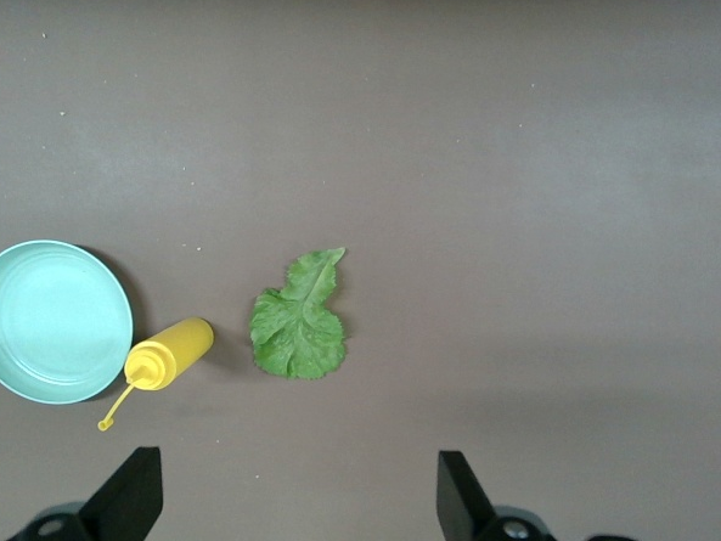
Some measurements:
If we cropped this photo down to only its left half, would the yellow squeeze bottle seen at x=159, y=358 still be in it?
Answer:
yes
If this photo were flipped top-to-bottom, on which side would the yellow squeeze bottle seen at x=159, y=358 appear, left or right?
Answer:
left
